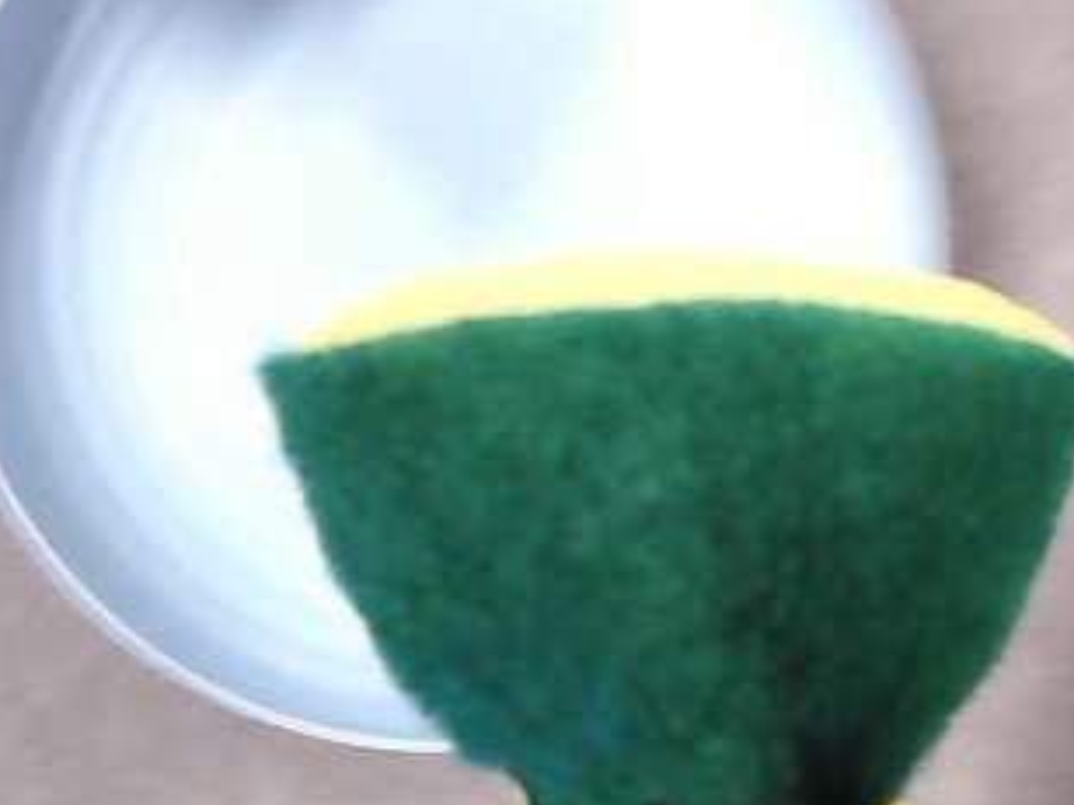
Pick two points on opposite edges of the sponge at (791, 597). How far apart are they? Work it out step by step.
True span ≈ 6.1 cm
Endpoints: (395, 671), (1040, 552)
Span in pixels = √((1040 − 395)² + (671 − 552)²) = 656 px
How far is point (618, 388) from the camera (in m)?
0.13
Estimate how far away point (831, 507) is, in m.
0.13
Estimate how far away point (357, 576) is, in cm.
14.2
